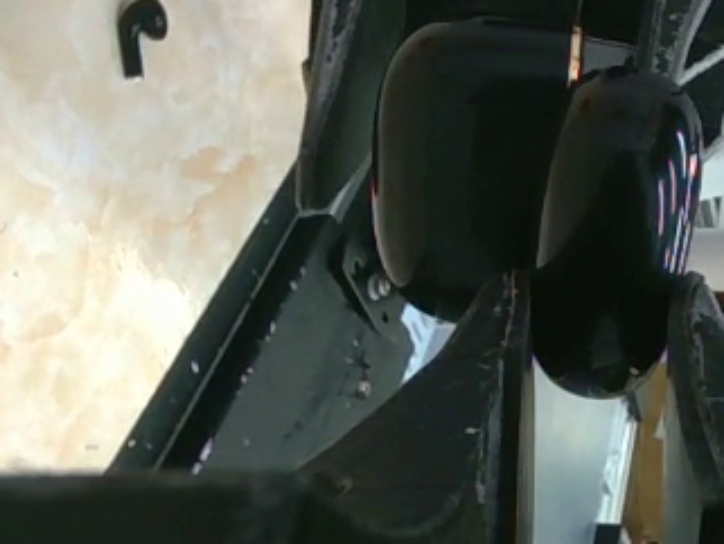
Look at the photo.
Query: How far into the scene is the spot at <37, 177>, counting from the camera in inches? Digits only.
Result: 14.1
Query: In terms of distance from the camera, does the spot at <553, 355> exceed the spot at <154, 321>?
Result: no
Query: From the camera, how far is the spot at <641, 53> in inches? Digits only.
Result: 6.6
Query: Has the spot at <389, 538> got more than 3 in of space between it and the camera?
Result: no
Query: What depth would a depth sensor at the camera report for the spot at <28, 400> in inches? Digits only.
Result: 14.1
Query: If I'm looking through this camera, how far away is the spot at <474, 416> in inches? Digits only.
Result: 3.7
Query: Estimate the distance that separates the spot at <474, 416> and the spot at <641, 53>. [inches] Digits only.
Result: 3.9
